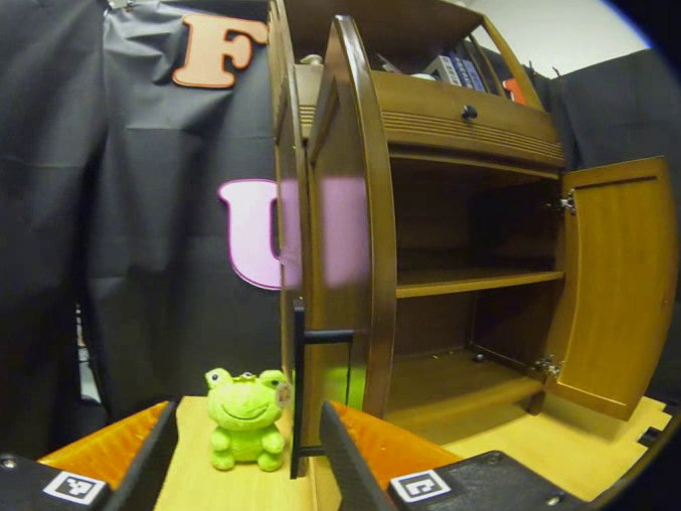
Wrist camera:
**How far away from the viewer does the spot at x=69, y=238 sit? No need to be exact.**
roughly 14 inches

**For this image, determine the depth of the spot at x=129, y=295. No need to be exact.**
roughly 21 inches

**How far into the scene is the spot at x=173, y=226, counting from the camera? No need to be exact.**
roughly 24 inches

